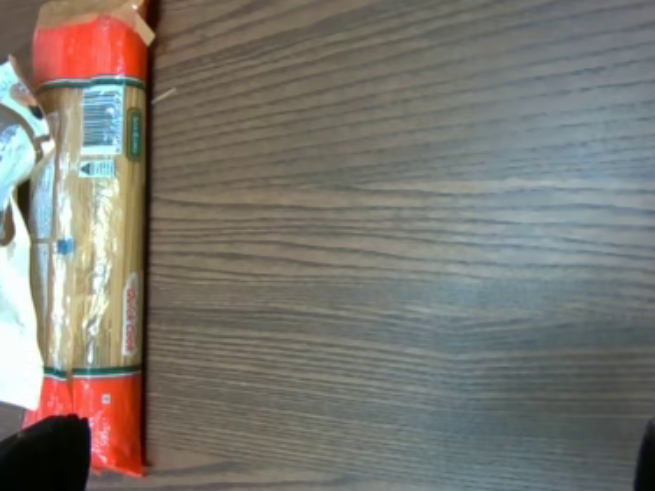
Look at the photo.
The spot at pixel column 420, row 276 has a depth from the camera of 31.0 centimetres.
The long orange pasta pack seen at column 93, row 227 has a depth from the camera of 35.4 centimetres.
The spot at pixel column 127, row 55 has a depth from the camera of 36.3 centimetres.
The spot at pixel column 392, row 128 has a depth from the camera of 32.1 centimetres.
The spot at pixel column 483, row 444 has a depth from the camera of 29.3 centimetres.
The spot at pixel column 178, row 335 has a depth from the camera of 36.6 centimetres.
